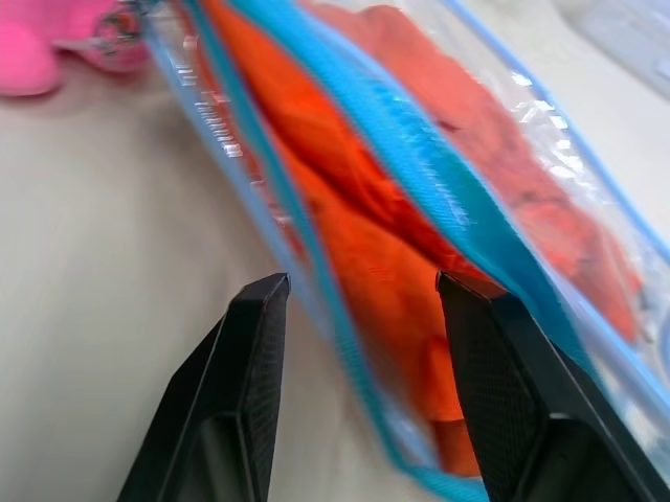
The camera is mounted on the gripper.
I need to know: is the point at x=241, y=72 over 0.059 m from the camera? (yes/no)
yes
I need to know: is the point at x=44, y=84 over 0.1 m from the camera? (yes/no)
yes
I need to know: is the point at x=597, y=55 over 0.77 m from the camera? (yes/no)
no
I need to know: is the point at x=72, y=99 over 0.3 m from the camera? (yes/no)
no
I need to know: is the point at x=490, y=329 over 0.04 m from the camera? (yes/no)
yes
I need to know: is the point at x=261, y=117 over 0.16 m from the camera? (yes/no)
no
